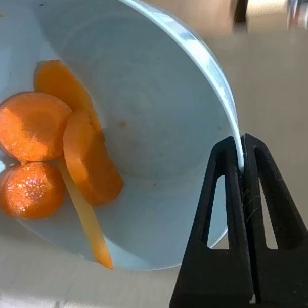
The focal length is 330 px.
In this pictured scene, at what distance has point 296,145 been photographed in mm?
516

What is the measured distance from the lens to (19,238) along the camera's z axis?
24.35 inches

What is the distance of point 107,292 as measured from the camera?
0.49 meters

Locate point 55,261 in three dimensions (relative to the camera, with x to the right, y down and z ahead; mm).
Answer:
(-156, 174, 557)

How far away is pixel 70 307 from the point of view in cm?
49.9

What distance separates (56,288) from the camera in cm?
52.7

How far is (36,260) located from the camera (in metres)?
0.57

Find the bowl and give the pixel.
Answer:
(150, 93)

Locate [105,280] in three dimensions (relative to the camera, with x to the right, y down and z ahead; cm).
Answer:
(-7.2, 18.8, 50.1)

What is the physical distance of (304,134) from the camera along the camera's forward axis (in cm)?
51.8

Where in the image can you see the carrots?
[49, 149]

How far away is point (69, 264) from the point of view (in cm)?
54.3
